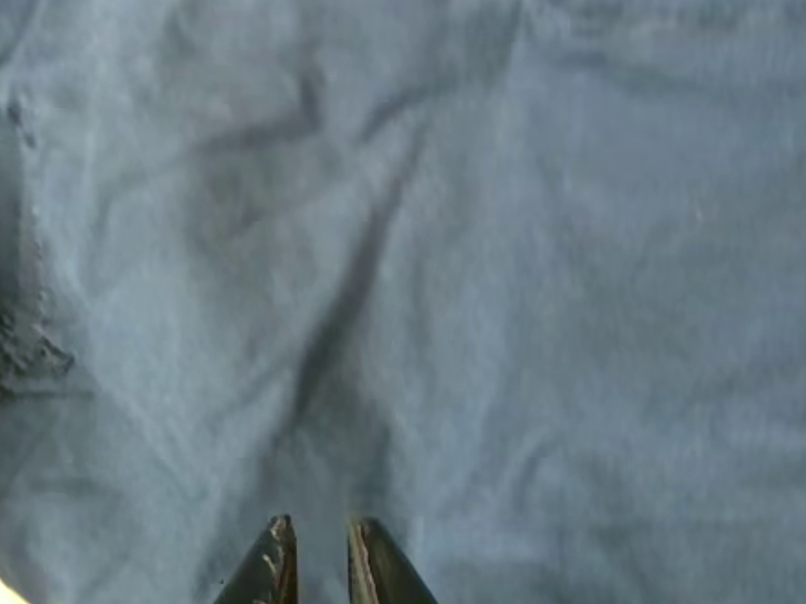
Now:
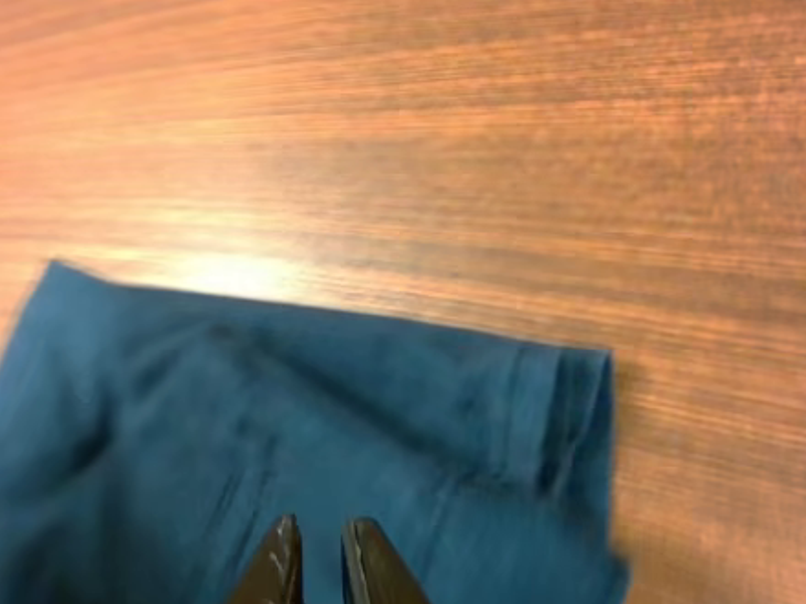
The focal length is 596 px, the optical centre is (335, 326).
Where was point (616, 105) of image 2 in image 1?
out of view
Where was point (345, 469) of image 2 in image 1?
out of view
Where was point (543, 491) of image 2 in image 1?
out of view
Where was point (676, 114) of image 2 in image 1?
out of view
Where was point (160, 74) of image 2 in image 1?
out of view
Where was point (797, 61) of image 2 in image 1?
out of view
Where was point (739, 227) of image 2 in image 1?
out of view
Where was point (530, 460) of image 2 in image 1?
out of view
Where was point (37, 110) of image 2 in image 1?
out of view
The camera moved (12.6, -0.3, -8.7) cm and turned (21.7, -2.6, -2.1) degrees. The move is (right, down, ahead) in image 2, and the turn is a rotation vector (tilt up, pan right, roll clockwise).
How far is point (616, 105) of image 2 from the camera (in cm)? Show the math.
In image 1: out of view, so can't triangulate
Depth ≈ 18.5 cm
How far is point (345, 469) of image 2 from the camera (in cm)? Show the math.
In image 1: out of view, so can't triangulate
Depth ≈ 18.2 cm
